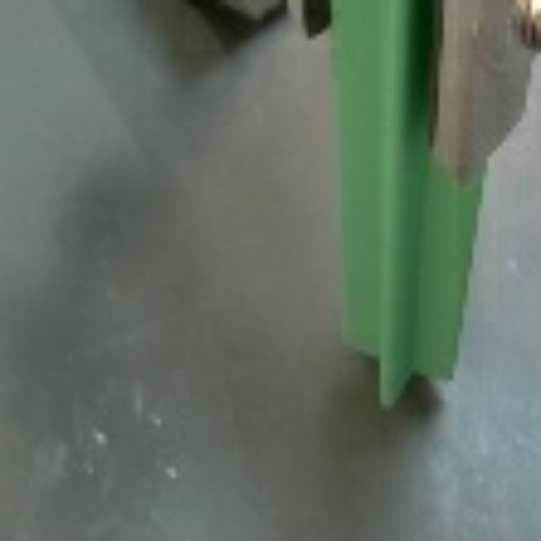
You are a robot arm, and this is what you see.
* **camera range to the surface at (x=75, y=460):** 240mm.
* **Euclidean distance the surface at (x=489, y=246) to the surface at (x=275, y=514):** 98mm.
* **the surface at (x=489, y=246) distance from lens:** 255mm.
